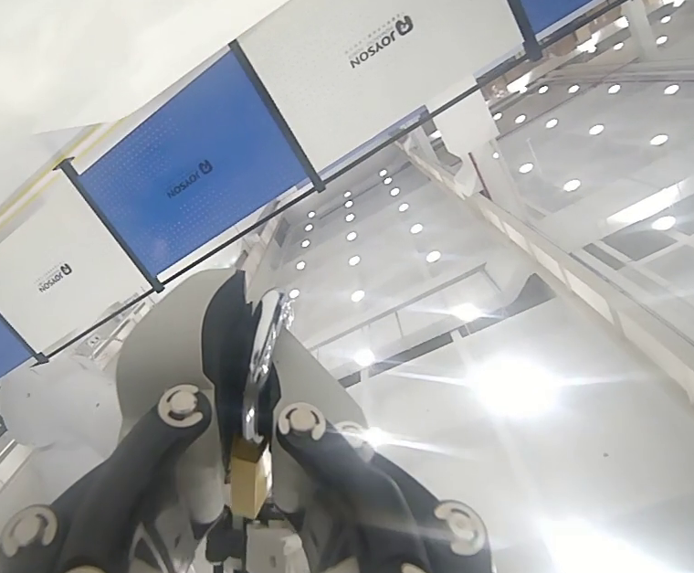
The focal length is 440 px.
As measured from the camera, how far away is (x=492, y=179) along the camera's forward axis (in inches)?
305.31

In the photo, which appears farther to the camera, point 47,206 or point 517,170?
point 517,170

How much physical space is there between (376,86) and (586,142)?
6.700m

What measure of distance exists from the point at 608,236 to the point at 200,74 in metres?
6.559

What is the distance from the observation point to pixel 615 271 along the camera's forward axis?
23.338 ft

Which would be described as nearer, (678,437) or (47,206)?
(47,206)

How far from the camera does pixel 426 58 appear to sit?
2713mm

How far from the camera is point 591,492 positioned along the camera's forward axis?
19.246 feet

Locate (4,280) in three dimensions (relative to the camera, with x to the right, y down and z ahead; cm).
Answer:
(-297.7, -8.0, 330.9)

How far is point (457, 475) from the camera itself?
6.297 m

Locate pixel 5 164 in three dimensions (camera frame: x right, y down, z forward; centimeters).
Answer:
(-199.2, -73.8, 225.2)

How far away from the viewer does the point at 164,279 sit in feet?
10.795

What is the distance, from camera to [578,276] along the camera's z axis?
7055mm

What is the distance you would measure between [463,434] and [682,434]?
2614 millimetres

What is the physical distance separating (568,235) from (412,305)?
2.578 meters

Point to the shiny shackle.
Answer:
[268, 341]

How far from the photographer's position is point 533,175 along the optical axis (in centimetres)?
816.9

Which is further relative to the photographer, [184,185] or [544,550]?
[544,550]
